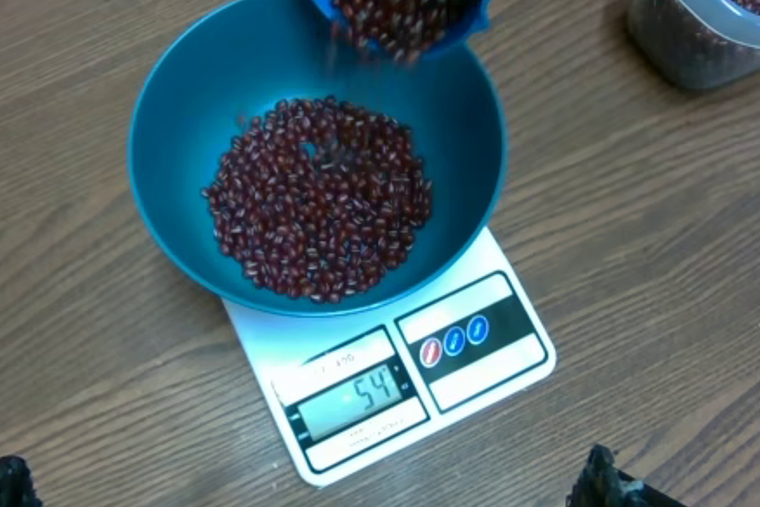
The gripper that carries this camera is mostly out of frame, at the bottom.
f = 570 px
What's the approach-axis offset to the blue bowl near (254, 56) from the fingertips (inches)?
about 9.9 inches

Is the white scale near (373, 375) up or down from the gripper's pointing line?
down

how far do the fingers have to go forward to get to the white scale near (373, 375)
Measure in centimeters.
about 17.9 centimeters

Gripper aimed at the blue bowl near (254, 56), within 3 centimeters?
no

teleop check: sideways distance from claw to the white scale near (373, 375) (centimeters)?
right: 3.3 centimeters

